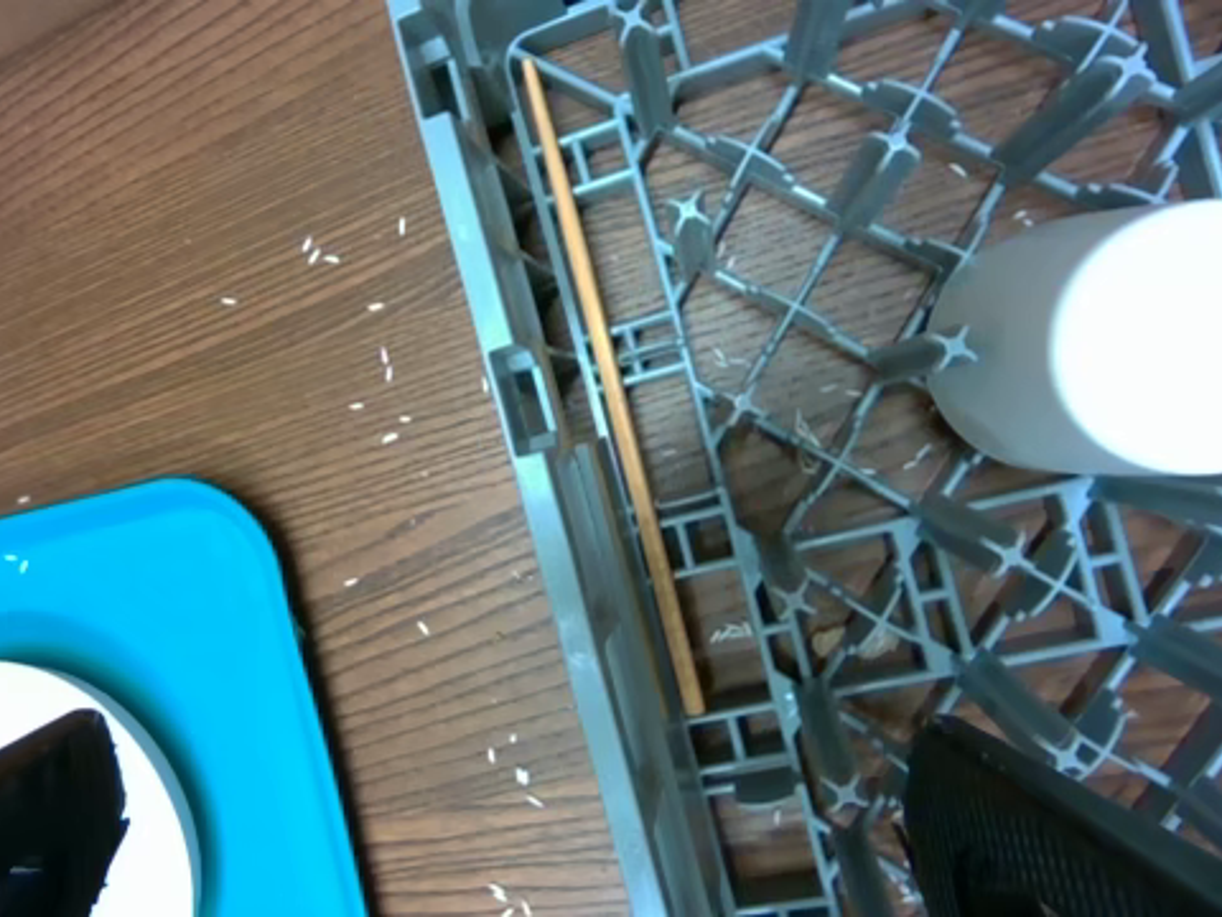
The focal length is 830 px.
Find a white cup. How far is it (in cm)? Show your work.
Position in the image: (1154, 332)
Edge pixels: (1129, 210), (1129, 475)
Span in pixels = 475 − 210 = 265 px
True span ≈ 5.7 cm
Distance = focal length × true span / span in pixels = 830 × 5.7 / 265 = 17.9 cm
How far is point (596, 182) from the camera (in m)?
0.293
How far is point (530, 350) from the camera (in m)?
0.222
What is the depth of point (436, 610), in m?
0.337
